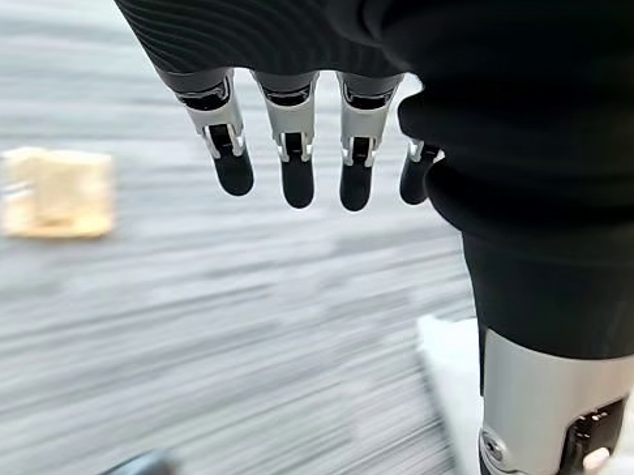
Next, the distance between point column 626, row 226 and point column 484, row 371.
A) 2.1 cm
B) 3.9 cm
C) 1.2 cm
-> B
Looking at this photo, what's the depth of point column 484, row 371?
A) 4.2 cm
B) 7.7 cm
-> B
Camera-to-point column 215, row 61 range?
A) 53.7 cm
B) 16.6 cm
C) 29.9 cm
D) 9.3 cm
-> D
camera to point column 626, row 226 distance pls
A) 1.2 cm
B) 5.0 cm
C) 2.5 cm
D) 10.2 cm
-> B
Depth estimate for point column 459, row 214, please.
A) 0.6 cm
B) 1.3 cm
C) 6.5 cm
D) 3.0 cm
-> C
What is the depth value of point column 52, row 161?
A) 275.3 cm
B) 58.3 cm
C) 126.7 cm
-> B
